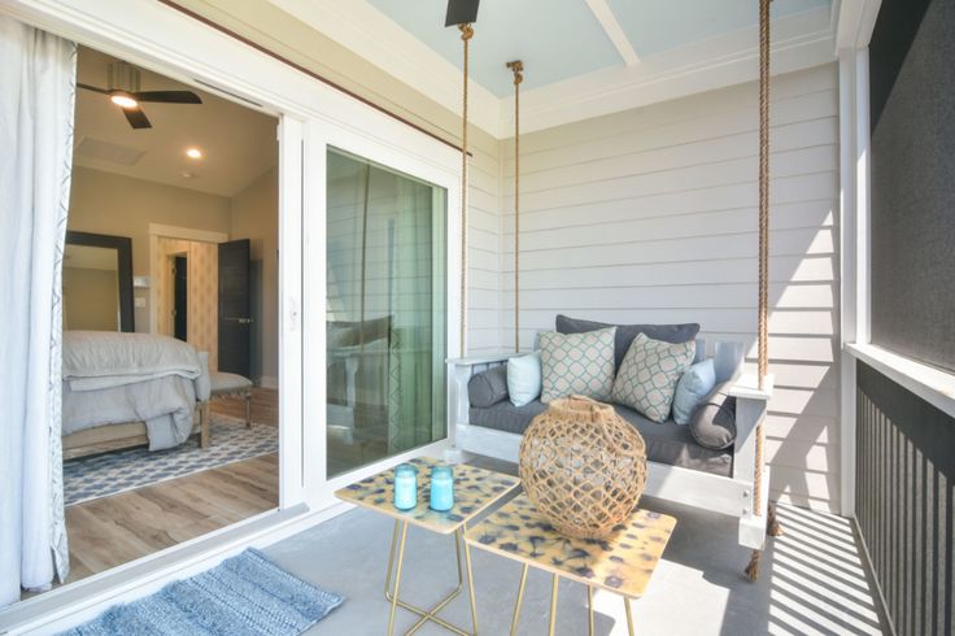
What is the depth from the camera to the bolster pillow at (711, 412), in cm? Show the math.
Opposite edges: (726, 381), (726, 449)
Real size across the line of sight: about 28.7 cm
Size in pixels = 449 - 381 = 68 px
Focal length: about 460 px
Depth = focal length * real size / size in pixels = 460 * 28.7 / 68 = 194.1 cm
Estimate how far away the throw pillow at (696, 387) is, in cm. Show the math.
Opposite edges: (713, 359), (672, 417)
Real size across the line of sight: about 32.6 cm
Size in pixels = sqrt((713 - 672)^2 + (417 - 359)^2) = 71 px
Depth = focal length * real size / size in pixels = 460 * 32.6 / 71 = 211.2 cm
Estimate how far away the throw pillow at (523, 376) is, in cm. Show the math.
Opposite edges: (523, 354), (523, 406)
Real size across the line of sight: about 29.5 cm
Size in pixels = 406 - 354 = 52 px
Depth = focal length * real size / size in pixels = 460 * 29.5 / 52 = 261.0 cm
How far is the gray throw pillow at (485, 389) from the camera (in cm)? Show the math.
Opposite edges: (488, 367), (488, 407)
Real size across the line of sight: about 23.0 cm
Size in pixels = 407 - 367 = 40 px
Depth = focal length * real size / size in pixels = 460 * 23.0 / 40 = 264.5 cm
